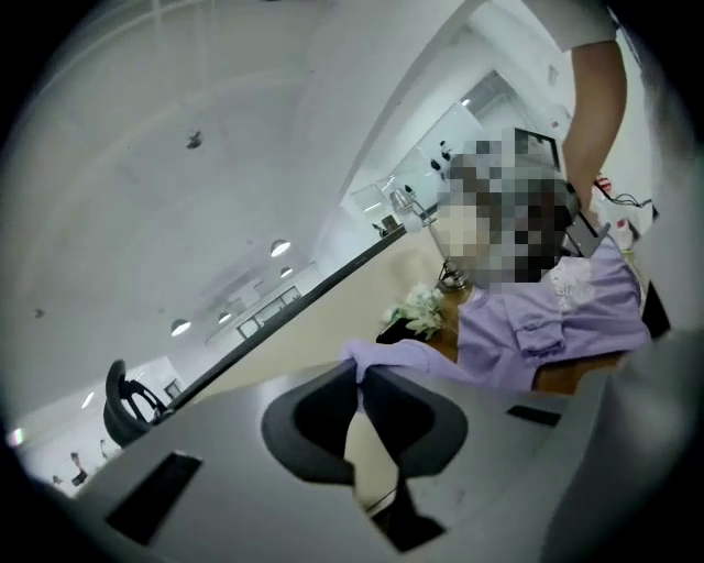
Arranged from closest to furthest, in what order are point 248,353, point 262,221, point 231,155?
point 248,353, point 231,155, point 262,221

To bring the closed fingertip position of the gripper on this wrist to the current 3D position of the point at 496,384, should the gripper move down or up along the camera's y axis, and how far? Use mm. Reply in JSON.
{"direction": "down", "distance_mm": 109}

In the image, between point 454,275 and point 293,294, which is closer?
point 454,275

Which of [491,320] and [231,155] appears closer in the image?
[491,320]

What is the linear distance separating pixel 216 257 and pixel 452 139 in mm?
5647

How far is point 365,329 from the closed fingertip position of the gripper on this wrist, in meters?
0.421

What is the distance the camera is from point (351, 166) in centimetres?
215.6

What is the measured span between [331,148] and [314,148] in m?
0.424

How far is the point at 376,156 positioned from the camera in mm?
3605

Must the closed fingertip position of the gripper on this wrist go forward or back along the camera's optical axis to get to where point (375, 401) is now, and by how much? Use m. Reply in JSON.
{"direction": "back", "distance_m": 0.023}

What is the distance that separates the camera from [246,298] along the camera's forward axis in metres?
4.911

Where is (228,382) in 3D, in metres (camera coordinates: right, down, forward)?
(-0.355, 0.286, 0.350)

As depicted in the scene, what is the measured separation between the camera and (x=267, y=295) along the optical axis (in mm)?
5518

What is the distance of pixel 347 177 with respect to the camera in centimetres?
242.0

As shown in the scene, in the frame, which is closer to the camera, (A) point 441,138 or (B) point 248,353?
(B) point 248,353

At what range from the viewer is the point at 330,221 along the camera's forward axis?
3.978 metres

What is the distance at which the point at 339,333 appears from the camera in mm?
486

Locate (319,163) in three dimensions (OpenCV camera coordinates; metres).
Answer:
(-0.620, -1.986, 2.456)

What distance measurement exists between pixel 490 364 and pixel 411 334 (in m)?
0.194

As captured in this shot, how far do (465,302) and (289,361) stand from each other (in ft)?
1.690

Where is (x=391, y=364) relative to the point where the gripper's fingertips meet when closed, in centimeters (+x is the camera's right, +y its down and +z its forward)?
(1.4, 0.1, -1.2)

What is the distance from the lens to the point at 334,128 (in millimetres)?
1776

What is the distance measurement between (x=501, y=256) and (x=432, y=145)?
3.978 metres

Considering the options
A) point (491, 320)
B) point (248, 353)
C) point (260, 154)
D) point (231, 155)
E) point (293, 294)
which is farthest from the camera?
point (293, 294)

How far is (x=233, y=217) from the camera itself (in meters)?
2.804

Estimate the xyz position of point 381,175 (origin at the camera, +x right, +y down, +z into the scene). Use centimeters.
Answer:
(66.4, -275.8, 393.7)

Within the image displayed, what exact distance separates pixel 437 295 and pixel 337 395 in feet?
1.597
